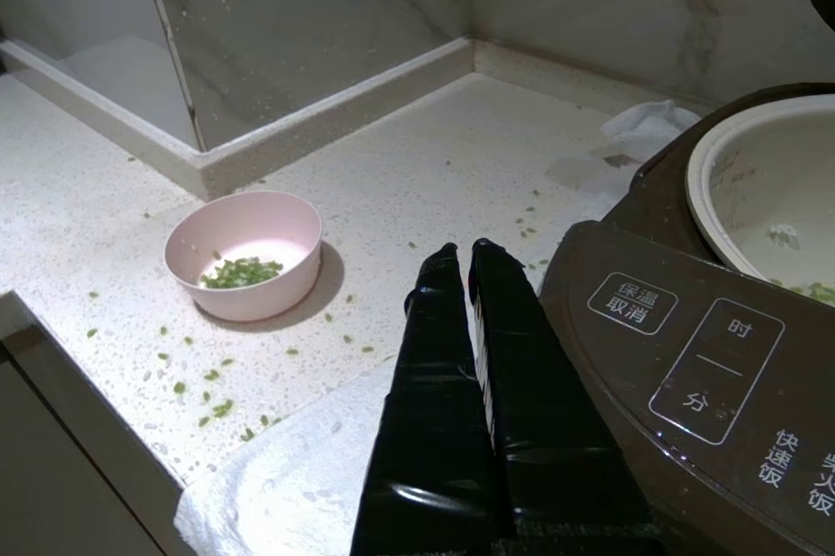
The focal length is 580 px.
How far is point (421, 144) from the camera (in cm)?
62.1
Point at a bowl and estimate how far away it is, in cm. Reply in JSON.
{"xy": [255, 224], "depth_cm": 48.1}
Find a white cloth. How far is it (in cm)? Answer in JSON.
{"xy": [267, 516], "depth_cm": 31.5}
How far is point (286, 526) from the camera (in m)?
0.311
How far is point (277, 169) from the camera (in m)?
0.587
